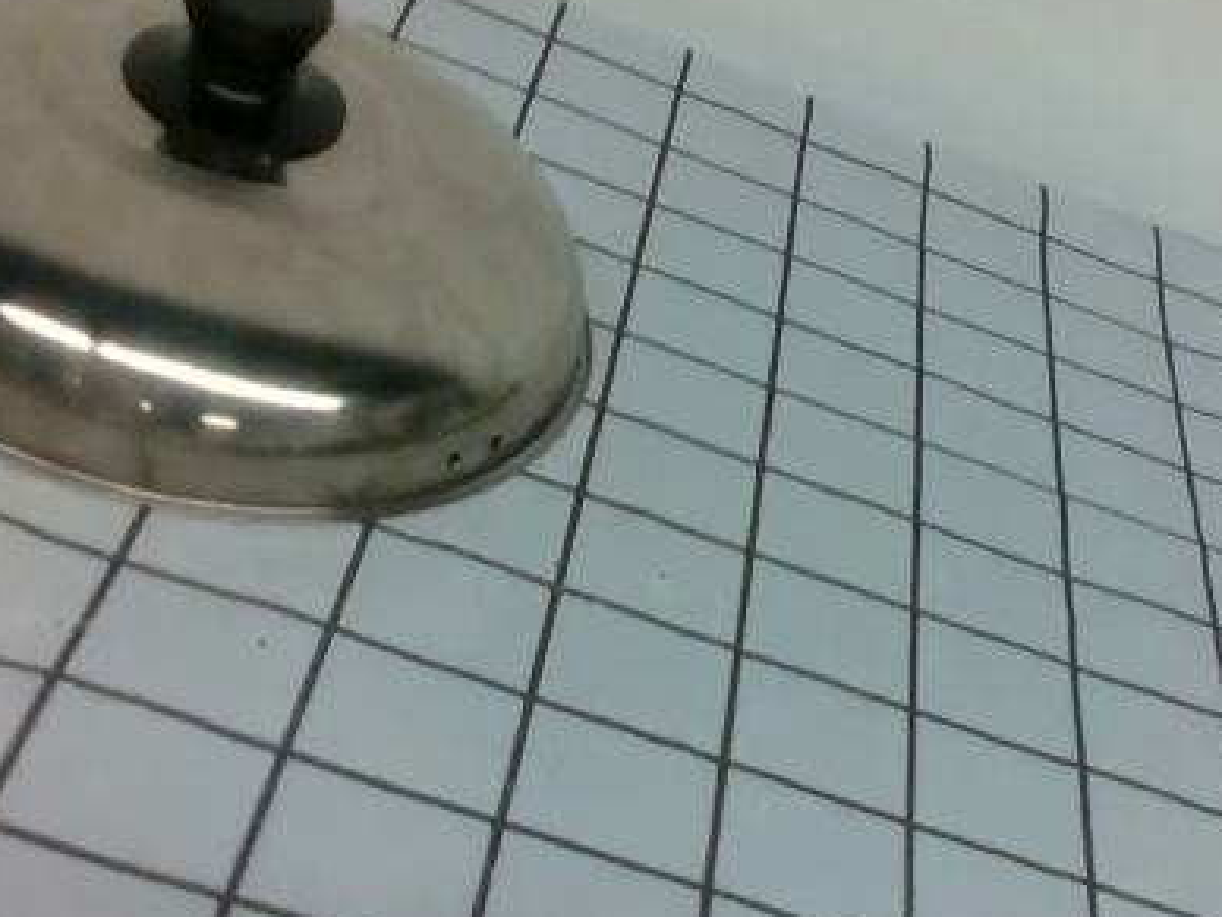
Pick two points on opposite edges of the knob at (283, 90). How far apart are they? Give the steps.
Actual span ≈ 4.9 cm
Edges: (183, 25), (342, 128)
Apparent span = √((342 - 183)² + (128 - 25)²) = 189 px
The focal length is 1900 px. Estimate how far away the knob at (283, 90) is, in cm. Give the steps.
Distance = focal length · actual span / apparent span = 1900 · 4.9 / 189 = 49.3 cm
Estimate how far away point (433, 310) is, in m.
0.501
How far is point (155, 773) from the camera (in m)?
0.410
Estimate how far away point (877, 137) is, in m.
0.741
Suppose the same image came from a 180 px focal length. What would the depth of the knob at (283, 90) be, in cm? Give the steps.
Distance = focal length · actual span / apparent span = 180 · 4.9 / 189 = 4.7 cm
